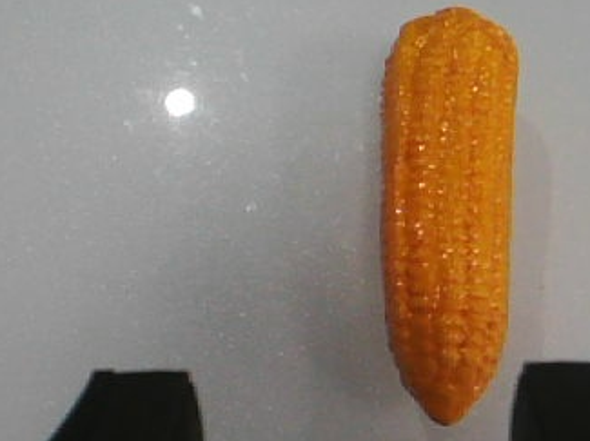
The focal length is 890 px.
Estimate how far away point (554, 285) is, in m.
0.300
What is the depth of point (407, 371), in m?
0.264
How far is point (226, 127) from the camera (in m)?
0.334
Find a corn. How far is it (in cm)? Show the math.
Position in the image: (452, 66)
Edge pixels: (436, 421), (453, 8)
Size in pixels = √((453 − 436)² + (421 − 8)²) = 413 px
Actual size ≈ 13.3 cm
Depth = focal length × actual size / size in pixels = 890 × 13.3 / 413 = 28.7 cm
